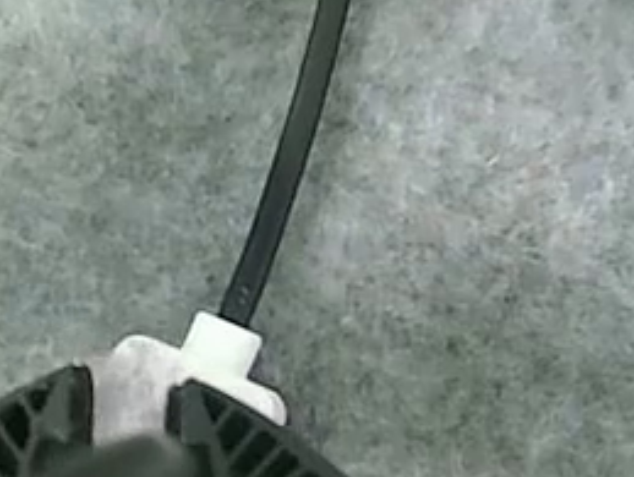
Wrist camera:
From this vantage point, how far off is the spot at (493,226)? Answer in a sentence. The distance between the lens and the spot at (493,226) is 7.2 inches.
How far apart are the spot at (167,37) and the spot at (493,226) in real space, point to point? Answer in a sentence. Taking depth into account, the spot at (167,37) and the spot at (493,226) are 2.6 inches apart.
Tell me how far into the scene the spot at (72,99) sits, measured from the camera. Answer in a sentence. By my estimate, the spot at (72,99) is 7.8 inches from the camera.
Quick one: depth of the spot at (429,382)? Answer in a sentence. The spot at (429,382) lies at roughly 7.1 inches from the camera.
depth from camera for the spot at (304,426)
Tell me briefly. The spot at (304,426) sits 7.1 inches from the camera.
